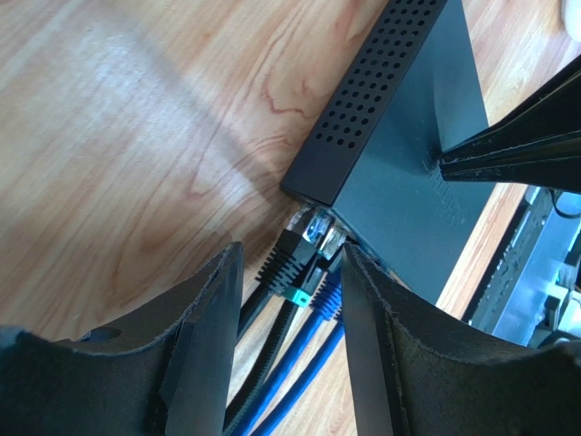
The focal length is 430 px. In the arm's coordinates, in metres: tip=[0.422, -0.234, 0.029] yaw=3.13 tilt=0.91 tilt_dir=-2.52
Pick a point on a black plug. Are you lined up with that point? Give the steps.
Black plug: at (286, 266)
Spot straight below the gripper: (287, 255)
Gap right in the image ≈ -0.001 m
Gap up in the image ≈ -0.004 m
Image right, in the arm's axes = (cos(yaw), sin(yaw)) = (cos(3.13), sin(3.13)) = (-1.000, 0.012)
Image up, in the arm's axes = (-sin(yaw), cos(yaw)) = (-0.012, -1.000)
Move = gap right · image right + gap up · image up = -0.001 · (-1.000, 0.012) + (-0.004) · (-0.012, -1.000) = (0.001, 0.004) m
New position = tip + move = (0.422, -0.234) + (0.001, 0.004) = (0.423, -0.230) m
Distance to move = √(0.001² + 0.004²) = 0.004 m
Lined up (within 0.02 m)? 0.004 < 0.02, so yes
